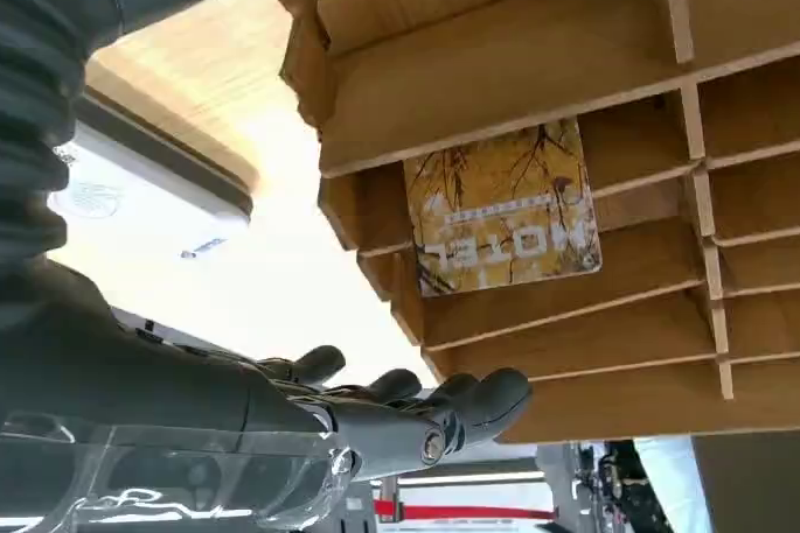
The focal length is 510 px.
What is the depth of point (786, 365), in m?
0.19
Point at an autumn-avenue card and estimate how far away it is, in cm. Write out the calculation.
Pixel: (498, 189)
Endpoints: (412, 222), (590, 194)
Size in pixels = √((590 − 412)² + (222 − 194)²) = 180 px
True size ≈ 5.4 cm
Distance from the camera = focal length × true size / size in pixels = 510 × 5.4 / 180 = 15.3 cm
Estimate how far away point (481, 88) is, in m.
0.15
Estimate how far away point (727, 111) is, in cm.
13.9
